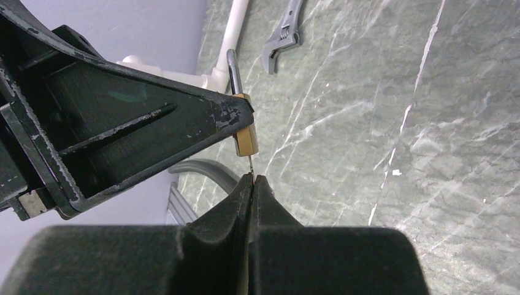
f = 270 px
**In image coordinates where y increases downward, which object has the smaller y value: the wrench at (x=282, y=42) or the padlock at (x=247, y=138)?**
The wrench.

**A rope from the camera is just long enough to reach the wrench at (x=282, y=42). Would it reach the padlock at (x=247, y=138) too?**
Yes.

